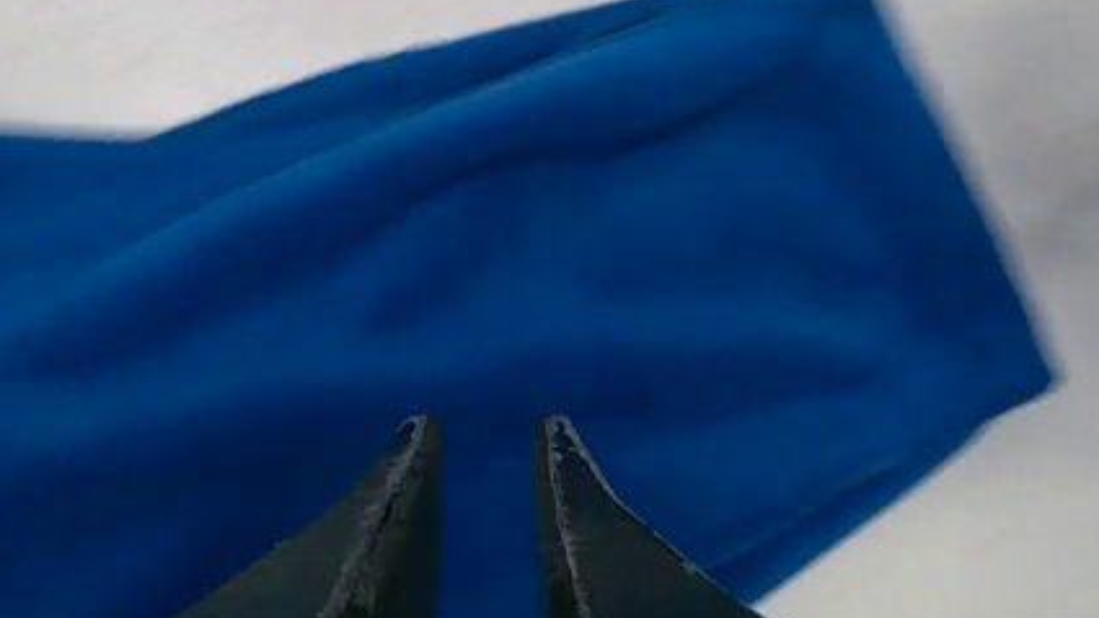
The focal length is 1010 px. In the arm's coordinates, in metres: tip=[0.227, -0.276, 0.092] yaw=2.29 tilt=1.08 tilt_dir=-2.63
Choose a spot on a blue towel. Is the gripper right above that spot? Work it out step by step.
Blue towel: at (32, 381)
Where the gripper would land: (361, 444)
Error right in the image ≈ -0.067 m
Error up in the image ≈ 0.011 m
Image right, in the arm's axes = (cos(yaw), sin(yaw)) = (cos(2.29), sin(2.29)) = (-0.659, 0.752)
Image up, in the arm's axes = (-sin(yaw), cos(yaw)) = (-0.752, -0.659)
Move = error right × image right + error up × image up = -0.067 × (-0.659, 0.752) + 0.011 × (-0.752, -0.659) = (0.036, -0.058) m
Target = tip + move = (0.227, -0.276) + (0.036, -0.058) = (0.263, -0.334) m
Length of the move = √(0.036² + (-0.058)²) = 0.068 m
Lined up (within 0.02 m)? 0.068 ≥ 0.02, so no
